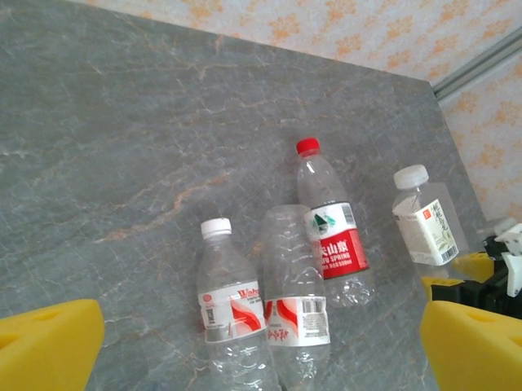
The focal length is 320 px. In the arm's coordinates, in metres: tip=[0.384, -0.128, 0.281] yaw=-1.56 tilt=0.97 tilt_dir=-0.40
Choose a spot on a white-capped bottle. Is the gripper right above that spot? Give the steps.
White-capped bottle: pixel (240, 356)
Going straight down, the gripper lands at: (126, 328)
Offset right in the picture ≈ 0.094 m
Offset up in the picture ≈ -0.024 m
Picture right, in the arm's axes = (cos(yaw), sin(yaw)) = (cos(-1.56), sin(-1.56)) = (0.011, -1.000)
Picture up, in the arm's axes = (-sin(yaw), cos(yaw)) = (1.000, 0.011)
Move = offset right × picture right + offset up × picture up = 0.094 × (0.011, -1.000) + (-0.024) × (1.000, 0.011) = (-0.023, -0.094) m
Target = tip + move = (0.384, -0.128) + (-0.023, -0.094) = (0.361, -0.222) m
Distance to move = √((-0.023)² + (-0.094)²) = 0.097 m
Lined up (within 0.02 m)? 0.097 ≥ 0.02, so no
